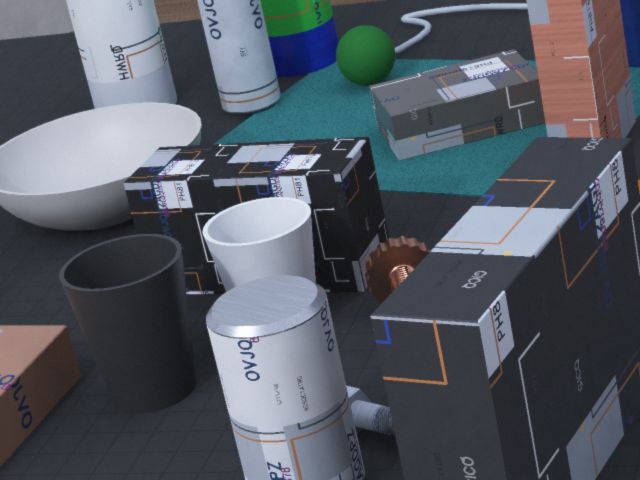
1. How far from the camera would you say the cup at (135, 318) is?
about 1.12 m
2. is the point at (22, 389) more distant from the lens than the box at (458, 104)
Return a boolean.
false
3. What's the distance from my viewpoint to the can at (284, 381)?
about 0.96 m
